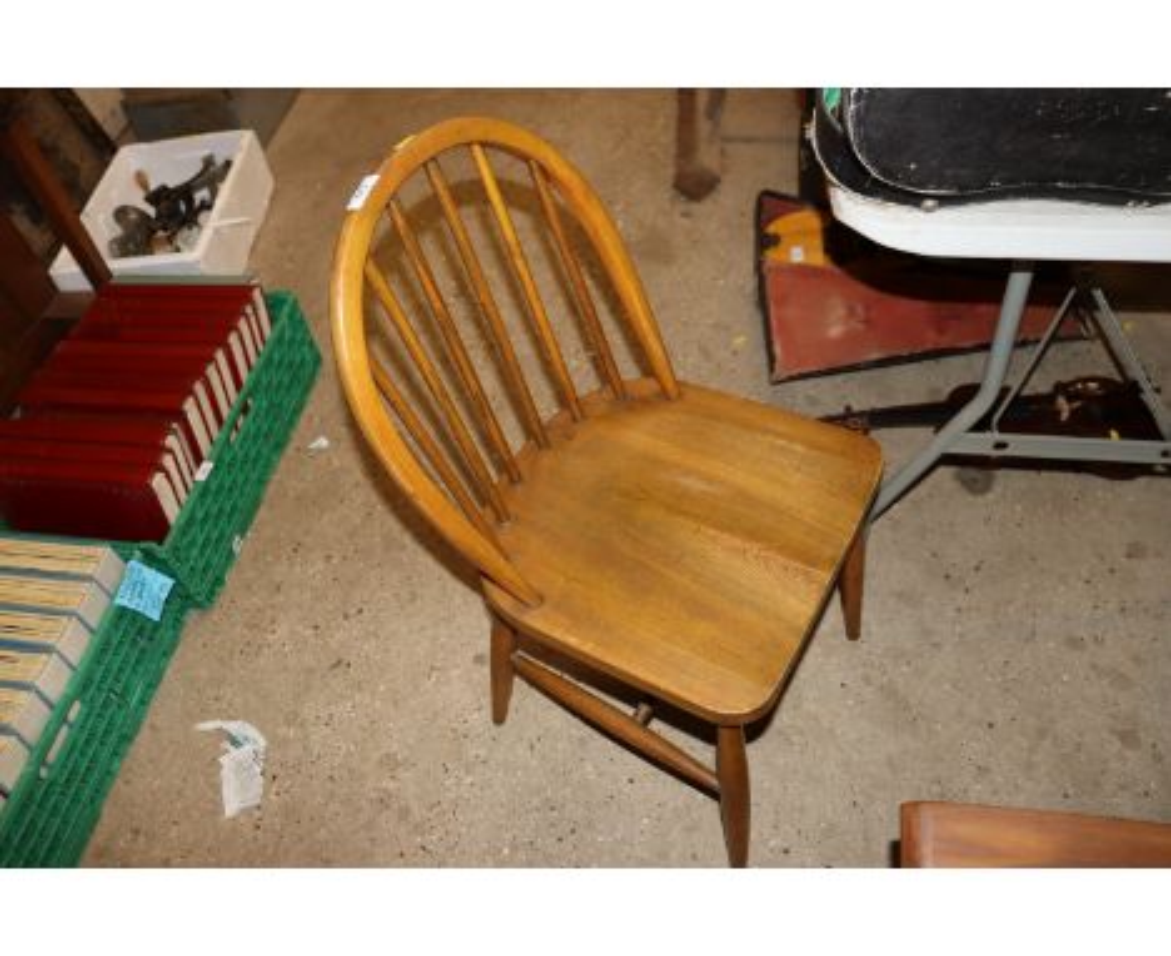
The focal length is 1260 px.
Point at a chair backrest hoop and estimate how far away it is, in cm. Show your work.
Pixel: (356, 314)
Opposite edges: (446, 539), (496, 123)
Apparent span = sqrt((496 - 446)^2 + (539 - 123)^2) = 419 px
Actual span: about 34.5 cm
Depth = focal length * actual span / apparent span = 1260 * 34.5 / 419 = 103.7 cm
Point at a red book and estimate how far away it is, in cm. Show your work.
Pixel: (123, 401)
Opposite edges: (26, 386), (216, 424)
Apparent span = sqrt((216 - 26)^2 + (424 - 386)^2) = 194 px
Actual span: about 24.0 cm
Depth = focal length * actual span / apparent span = 1260 * 24.0 / 194 = 155.9 cm
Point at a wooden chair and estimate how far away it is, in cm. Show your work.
Pixel: (591, 479)
Opposite edges: (381, 168), (746, 854)
Apparent span = sqrt((746 - 381)^2 + (854 - 168)^2) = 777 px
Actual span: about 73.4 cm
Depth = focal length * actual span / apparent span = 1260 * 73.4 / 777 = 119.0 cm
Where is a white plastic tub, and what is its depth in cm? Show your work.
Pixel: (173, 171)
Opposite edges: (53, 261), (271, 173)
Apparent span = sqrt((271 - 53)^2 + (261 - 173)^2) = 235 px
Actual span: about 38.5 cm
Depth = focal length * actual span / apparent span = 1260 * 38.5 / 235 = 206.4 cm
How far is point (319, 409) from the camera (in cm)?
184.5
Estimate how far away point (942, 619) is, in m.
1.523
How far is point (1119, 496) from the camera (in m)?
1.599
